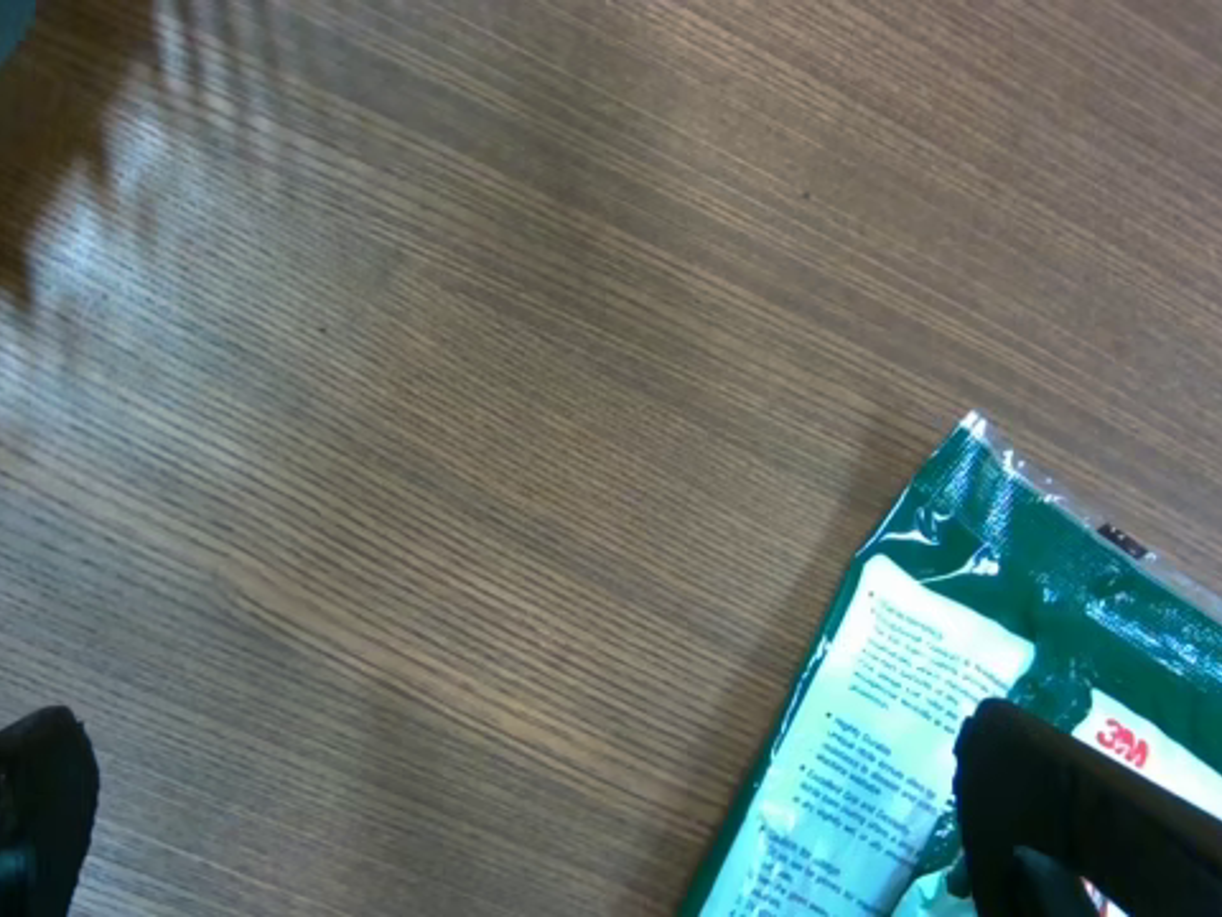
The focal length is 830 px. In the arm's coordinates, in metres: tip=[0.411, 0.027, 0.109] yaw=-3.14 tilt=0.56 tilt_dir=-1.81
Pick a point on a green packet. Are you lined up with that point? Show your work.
Green packet: at (1009, 599)
Going straight down, the gripper lands at: (454, 629)
Gap right in the image: about 0.154 m
Gap up in the image: about 0.008 m
Image right, in the arm's axes = (cos(yaw), sin(yaw)) = (cos(-3.14), sin(-3.14)) = (-1.000, -0.002)
Image up, in the arm's axes = (-sin(yaw), cos(yaw)) = (0.002, -1.000)
Move = gap right * image right + gap up * image up = 0.154 * (-1.000, -0.002) + 0.008 * (0.002, -1.000) = (-0.154, -0.008) m
Target = tip + move = (0.411, 0.027) + (-0.154, -0.008) = (0.257, 0.019) m
Distance to move = sqrt((-0.154)^2 + (-0.008)^2) = 0.154 m
Lined up (within 0.02 m)? 0.154 >= 0.02, so no
